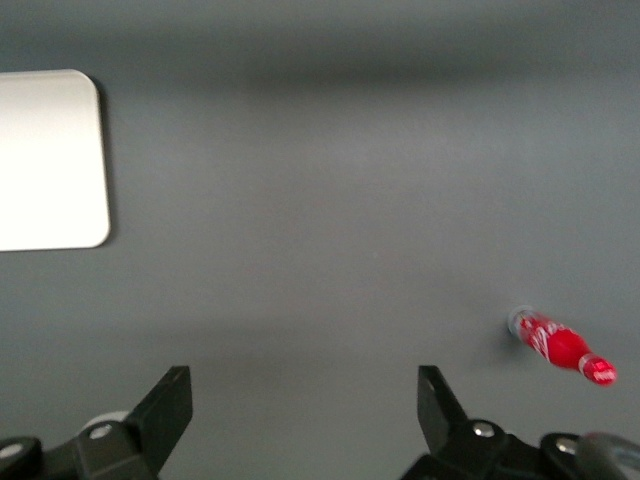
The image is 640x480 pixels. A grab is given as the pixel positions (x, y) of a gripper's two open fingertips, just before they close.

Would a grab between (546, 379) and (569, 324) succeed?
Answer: No

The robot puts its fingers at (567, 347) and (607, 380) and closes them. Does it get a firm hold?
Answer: Yes

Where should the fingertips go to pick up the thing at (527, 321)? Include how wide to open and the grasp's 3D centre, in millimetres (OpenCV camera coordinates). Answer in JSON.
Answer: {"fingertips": [[567, 383], [597, 337]], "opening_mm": 64, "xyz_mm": [299, 140, 443]}

